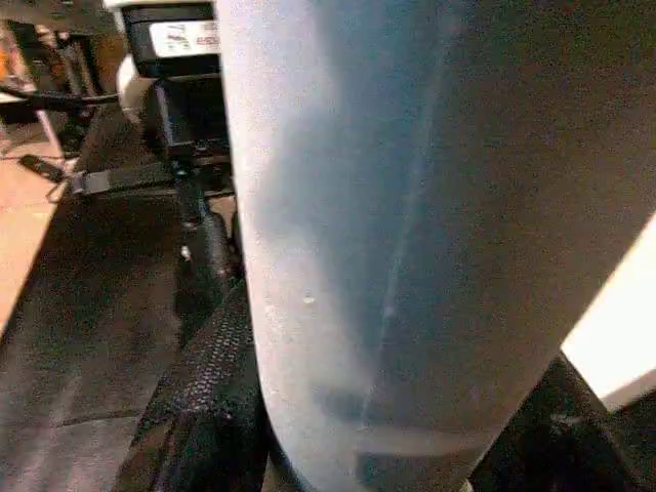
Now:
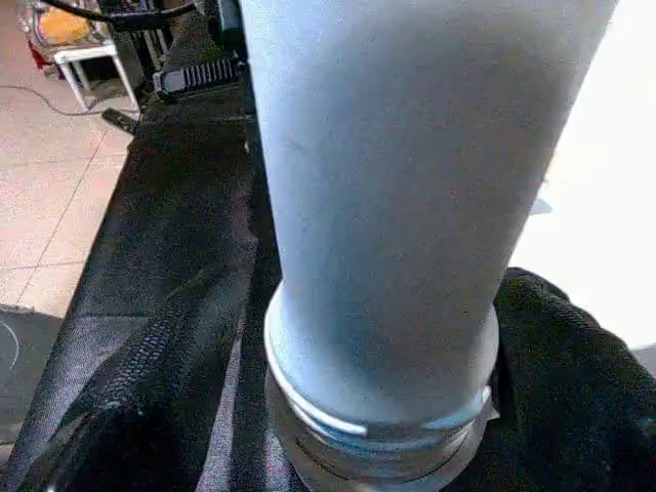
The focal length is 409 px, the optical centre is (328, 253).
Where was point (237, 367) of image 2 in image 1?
hidden
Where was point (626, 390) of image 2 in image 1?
on the gripper
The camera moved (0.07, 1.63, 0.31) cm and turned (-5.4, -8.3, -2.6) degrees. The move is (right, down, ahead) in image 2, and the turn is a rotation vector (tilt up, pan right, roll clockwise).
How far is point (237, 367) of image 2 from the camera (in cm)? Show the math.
In image 1: hidden, so can't triangulate
Estimated depth ~ 16.6 cm
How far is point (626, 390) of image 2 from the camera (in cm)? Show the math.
In image 1: it moves with the camera, so can't triangulate
Estimated depth ~ 5.9 cm
